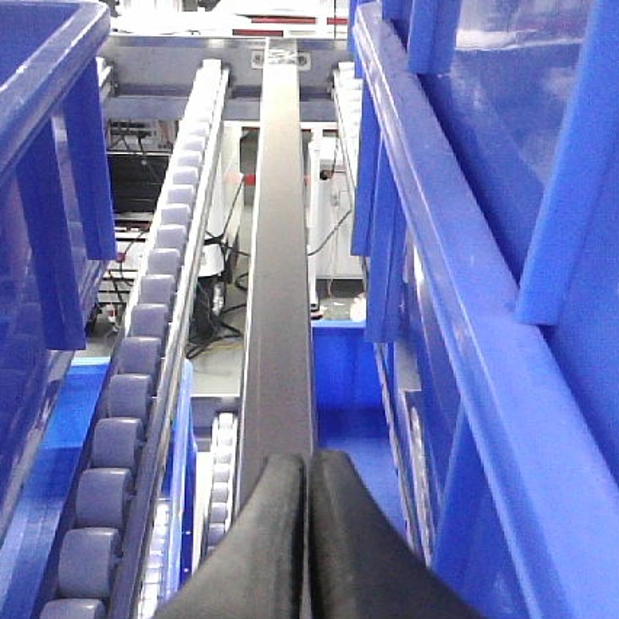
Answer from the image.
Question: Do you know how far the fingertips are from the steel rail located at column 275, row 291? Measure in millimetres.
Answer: 342

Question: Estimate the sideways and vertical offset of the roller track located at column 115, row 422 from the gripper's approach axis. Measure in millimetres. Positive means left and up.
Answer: (96, -113)

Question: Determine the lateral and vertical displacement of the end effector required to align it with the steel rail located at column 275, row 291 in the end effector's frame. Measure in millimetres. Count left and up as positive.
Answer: (14, -73)

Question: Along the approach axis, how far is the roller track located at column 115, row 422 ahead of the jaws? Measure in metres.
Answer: 0.24

